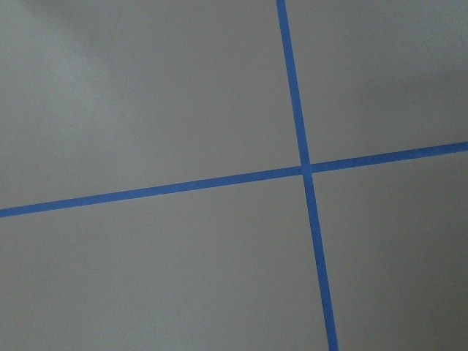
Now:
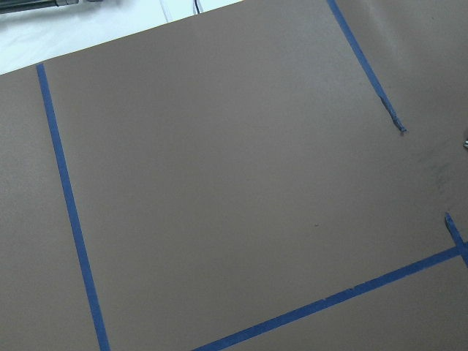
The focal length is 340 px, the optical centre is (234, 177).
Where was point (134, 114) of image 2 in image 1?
out of view
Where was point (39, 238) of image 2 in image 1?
[244, 28]
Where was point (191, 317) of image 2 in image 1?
[386, 126]
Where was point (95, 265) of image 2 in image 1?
[297, 63]
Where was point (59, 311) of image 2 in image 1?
[259, 98]
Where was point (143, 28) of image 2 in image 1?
out of view
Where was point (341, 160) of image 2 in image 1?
out of view
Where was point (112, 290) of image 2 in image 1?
[311, 88]
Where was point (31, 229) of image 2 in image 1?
[237, 20]
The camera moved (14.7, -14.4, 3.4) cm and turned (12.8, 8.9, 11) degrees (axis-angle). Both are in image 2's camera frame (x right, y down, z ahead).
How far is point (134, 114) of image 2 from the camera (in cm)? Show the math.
Match in image 1: out of view, so can't triangulate
Depth ≈ 42.9 cm
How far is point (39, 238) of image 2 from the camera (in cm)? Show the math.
Match in image 1: (244, 28)
Lens distortion: small
Corrected for the turn = (244, 28) rotated by (-12.8, -8.9, -11) degrees = (172, 116)
Shift in x = 172 − 39 = 133 px
Pixels from centre = 172 − 234 = -62 px
Depth = (focal length × move right − pixels from centre × move ahead) / shift = (340 × 14.7 − (-62) × 3.4) / 133 = (4998 − (-210.8)) / 133 = 5208.8 / 133 = 39.2 cm
